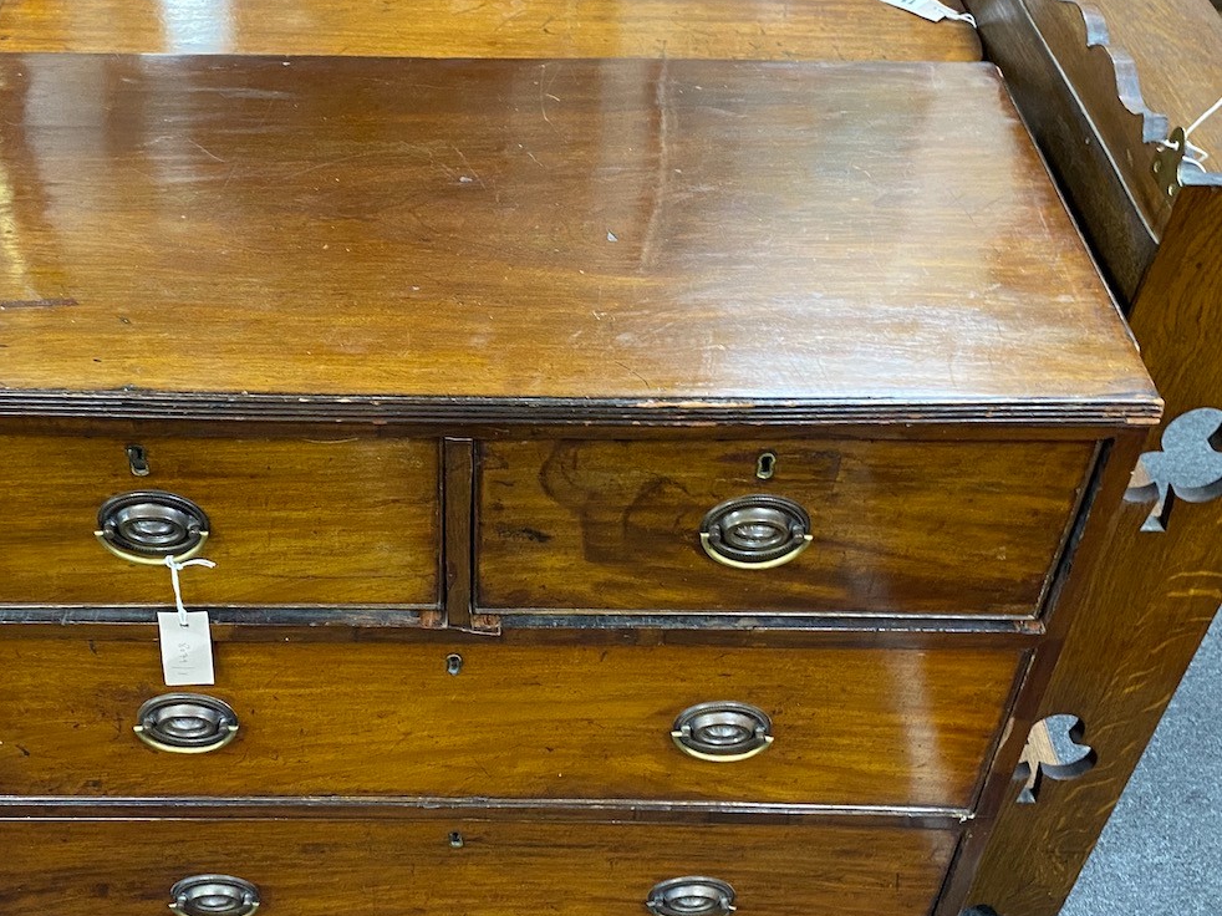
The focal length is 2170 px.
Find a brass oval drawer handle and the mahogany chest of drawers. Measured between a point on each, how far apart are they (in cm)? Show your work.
Brass oval drawer handle: at (151, 525), depth ≈ 161.2 cm
Mahogany chest of drawers: at (451, 512), depth ≈ 159.4 cm
Gap across the image ≈ 22.2 cm
Depth gap = 161.2 − 159.4 = 1.8 cm
Total distance = √(gap across the image² + depth gap²) = √(22.2² + 1.8²) = 22.3 cm
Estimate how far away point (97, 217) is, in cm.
166.0
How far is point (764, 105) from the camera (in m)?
1.780
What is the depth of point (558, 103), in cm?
178.7
